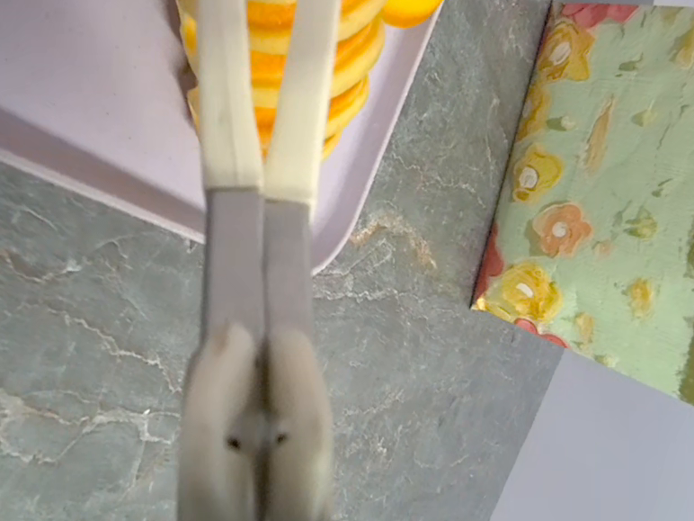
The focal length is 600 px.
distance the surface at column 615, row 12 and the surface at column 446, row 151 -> Roughly 152 millimeters.
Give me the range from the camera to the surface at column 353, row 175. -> Roughly 265 millimeters.
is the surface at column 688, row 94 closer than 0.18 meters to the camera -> No.
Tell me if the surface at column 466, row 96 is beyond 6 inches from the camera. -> Yes.
